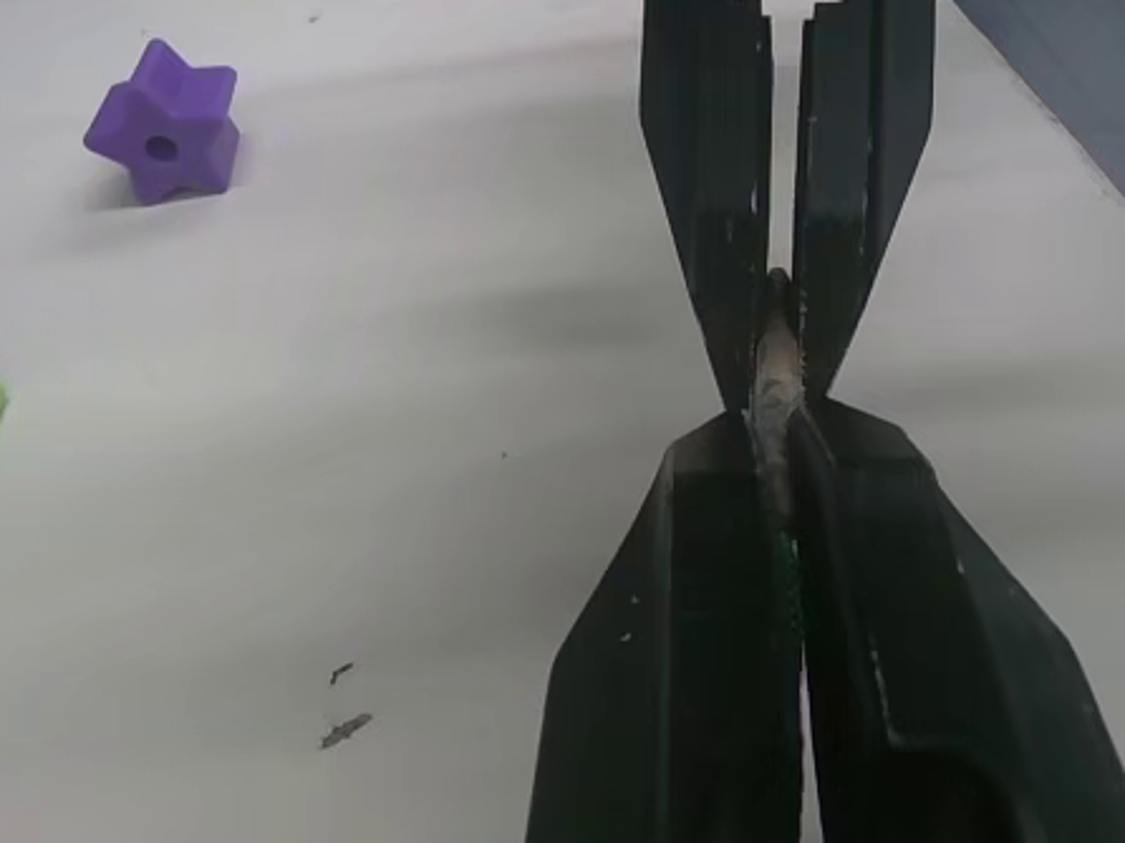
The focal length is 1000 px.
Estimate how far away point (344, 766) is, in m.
0.14
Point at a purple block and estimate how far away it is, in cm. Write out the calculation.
Pixel: (162, 122)
Endpoints: (141, 199), (193, 68)
Span in pixels = sqrt((193 - 141)^2 + (199 - 68)^2) = 141 px
Physical span: about 3.7 cm
Distance = focal length * physical span / span in pixels = 1000 * 3.7 / 141 = 26.2 cm
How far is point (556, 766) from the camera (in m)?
0.06
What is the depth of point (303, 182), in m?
0.26
